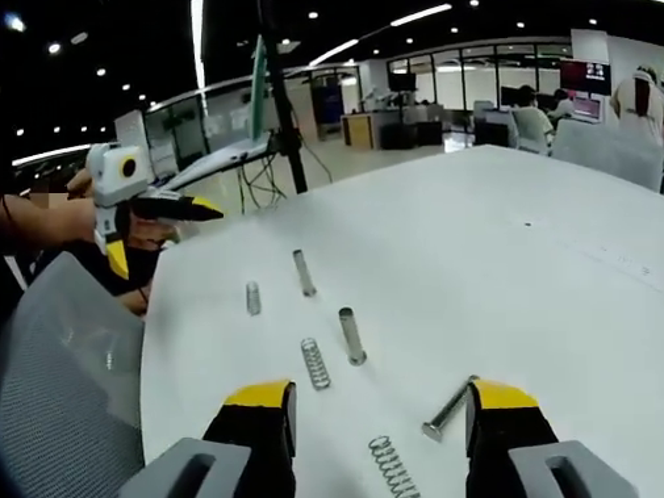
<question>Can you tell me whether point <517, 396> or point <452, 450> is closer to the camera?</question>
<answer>Point <517, 396> is in front.</answer>
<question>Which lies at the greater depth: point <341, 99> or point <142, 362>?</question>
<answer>That's point <341, 99>.</answer>
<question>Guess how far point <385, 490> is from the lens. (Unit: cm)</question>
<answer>12.5 cm, roughly.</answer>
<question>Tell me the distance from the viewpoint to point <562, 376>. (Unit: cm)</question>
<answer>15.1 cm from the camera.</answer>
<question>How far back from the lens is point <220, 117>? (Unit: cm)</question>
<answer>Its depth is about 493.1 cm.</answer>
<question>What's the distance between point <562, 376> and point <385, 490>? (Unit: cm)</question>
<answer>Around 16.7 cm.</answer>
